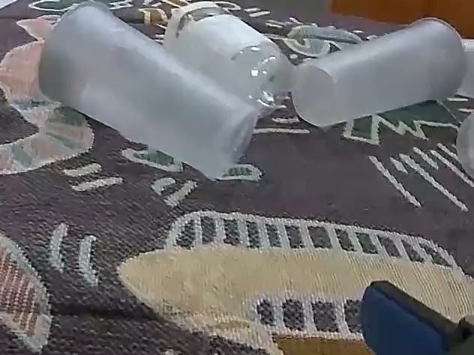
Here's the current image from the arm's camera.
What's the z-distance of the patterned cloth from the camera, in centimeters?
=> That's 27.7 centimetres.
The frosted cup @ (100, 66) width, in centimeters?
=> I'd put it at 6.6 centimetres.
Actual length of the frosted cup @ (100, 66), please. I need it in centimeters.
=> Around 16.0 centimetres, longest side.
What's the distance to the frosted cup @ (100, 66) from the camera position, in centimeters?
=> Looks like 38.5 centimetres.
